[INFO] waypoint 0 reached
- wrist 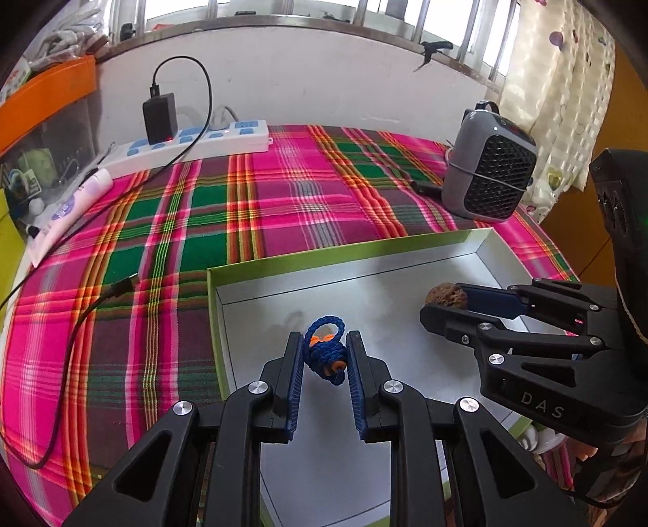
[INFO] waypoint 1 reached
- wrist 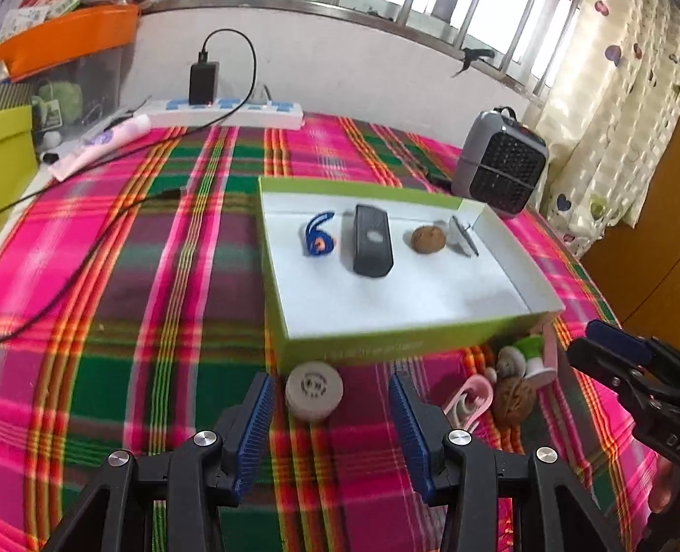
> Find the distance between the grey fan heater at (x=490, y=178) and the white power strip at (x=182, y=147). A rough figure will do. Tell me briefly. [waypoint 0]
Just about 363 mm.
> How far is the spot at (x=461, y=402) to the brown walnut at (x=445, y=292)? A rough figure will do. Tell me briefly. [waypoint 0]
The distance is about 97 mm.
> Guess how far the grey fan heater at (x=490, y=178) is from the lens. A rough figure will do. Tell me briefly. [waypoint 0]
The depth is 207 mm.
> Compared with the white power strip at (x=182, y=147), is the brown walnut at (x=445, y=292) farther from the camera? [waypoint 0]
No
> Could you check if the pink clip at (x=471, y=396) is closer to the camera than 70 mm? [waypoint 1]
No
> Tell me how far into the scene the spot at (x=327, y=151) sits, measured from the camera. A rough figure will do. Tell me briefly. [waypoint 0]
319 mm.
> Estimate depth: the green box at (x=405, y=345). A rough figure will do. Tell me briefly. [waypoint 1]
It's roughly 162 mm from the lens.
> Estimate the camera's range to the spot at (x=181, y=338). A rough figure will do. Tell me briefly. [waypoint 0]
It's 131 mm away.
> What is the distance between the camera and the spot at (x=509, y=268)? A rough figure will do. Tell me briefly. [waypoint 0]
184 mm.
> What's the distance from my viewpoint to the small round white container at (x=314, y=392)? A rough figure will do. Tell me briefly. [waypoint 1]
About 132 mm.
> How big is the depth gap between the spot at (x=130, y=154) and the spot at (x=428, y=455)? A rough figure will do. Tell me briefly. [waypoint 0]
184 mm behind.
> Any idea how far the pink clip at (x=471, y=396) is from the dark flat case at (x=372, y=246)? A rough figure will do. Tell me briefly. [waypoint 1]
Roughly 119 mm.
